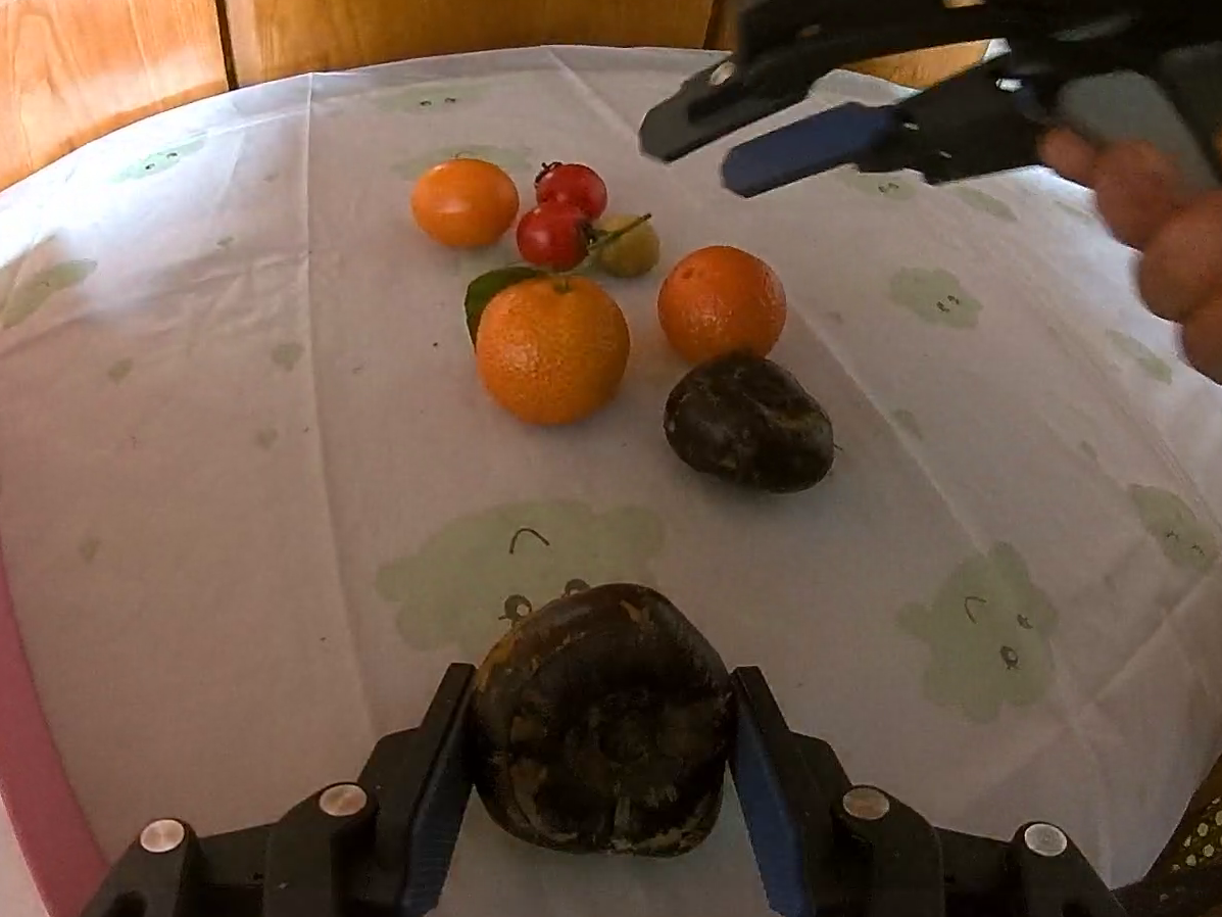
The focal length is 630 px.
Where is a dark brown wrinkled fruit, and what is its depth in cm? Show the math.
Pixel: (603, 704)
Edges: (473, 711), (730, 724)
Apparent size = √((730 - 473)² + (724 - 711)²) = 257 px
Actual size ≈ 4.2 cm
Distance from the camera = focal length · actual size / apparent size = 630 · 4.2 / 257 = 10.3 cm
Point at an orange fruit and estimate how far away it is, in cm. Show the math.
Pixel: (552, 339)
Edges: (476, 350), (628, 350)
Apparent size = 628 - 476 = 152 px
Actual size ≈ 4.0 cm
Distance from the camera = focal length · actual size / apparent size = 630 · 4.0 / 152 = 16.6 cm
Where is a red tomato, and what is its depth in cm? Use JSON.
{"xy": [564, 183], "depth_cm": 22.2}
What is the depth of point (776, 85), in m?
0.123
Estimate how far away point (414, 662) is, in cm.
13.1
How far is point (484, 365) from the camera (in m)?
0.161
